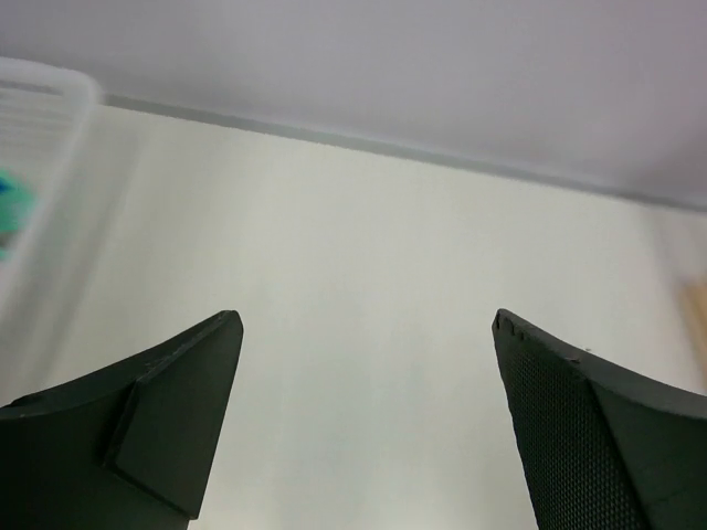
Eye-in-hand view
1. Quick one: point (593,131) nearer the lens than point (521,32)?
no
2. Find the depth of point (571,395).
approximately 3.6 inches
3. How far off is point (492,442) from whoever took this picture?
approximately 15.8 inches
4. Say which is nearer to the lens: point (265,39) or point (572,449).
point (572,449)
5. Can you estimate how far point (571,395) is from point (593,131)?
approximately 21.4 inches
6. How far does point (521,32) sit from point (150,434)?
approximately 19.3 inches
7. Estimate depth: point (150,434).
approximately 3.5 inches
